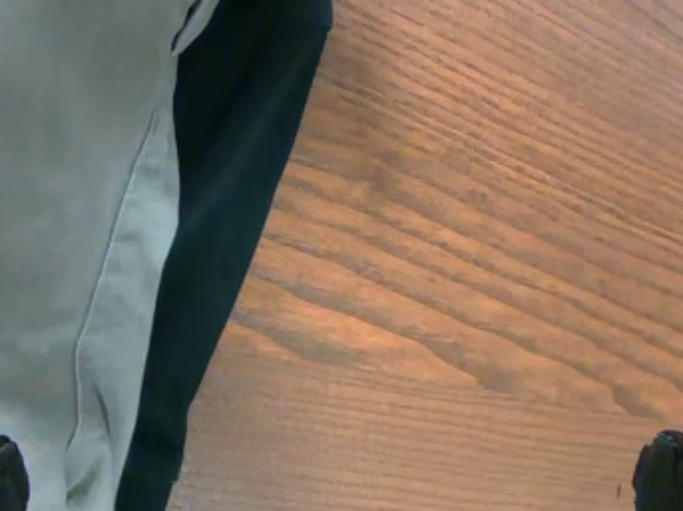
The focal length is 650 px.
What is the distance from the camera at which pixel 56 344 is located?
17.1cm

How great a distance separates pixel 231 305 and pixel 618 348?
0.19 metres

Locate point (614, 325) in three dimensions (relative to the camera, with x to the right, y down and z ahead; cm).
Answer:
(12.9, 3.3, 30.9)

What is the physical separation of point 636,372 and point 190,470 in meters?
0.22

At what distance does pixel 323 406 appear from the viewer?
0.797 feet

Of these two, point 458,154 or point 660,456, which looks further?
point 458,154

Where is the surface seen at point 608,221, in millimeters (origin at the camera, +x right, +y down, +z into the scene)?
(126, -16, 307)

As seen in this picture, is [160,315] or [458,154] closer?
[160,315]

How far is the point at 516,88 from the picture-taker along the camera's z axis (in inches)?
11.16

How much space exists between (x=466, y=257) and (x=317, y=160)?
0.08 m

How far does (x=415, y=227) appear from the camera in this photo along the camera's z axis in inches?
10.24

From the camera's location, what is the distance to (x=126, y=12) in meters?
0.17

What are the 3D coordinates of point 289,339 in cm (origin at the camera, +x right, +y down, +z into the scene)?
(-1.9, 3.0, 23.7)

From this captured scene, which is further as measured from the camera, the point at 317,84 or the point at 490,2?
the point at 490,2

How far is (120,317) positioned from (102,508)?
0.179ft

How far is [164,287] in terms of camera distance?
0.671 feet

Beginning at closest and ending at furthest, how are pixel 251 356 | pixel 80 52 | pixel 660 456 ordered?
pixel 660 456, pixel 80 52, pixel 251 356

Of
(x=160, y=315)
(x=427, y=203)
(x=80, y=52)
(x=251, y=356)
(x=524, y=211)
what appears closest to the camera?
(x=80, y=52)

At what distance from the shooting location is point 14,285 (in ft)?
0.54

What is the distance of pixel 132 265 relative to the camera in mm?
182

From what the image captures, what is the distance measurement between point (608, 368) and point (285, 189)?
7.09 inches

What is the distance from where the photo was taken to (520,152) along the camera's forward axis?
28.4 cm
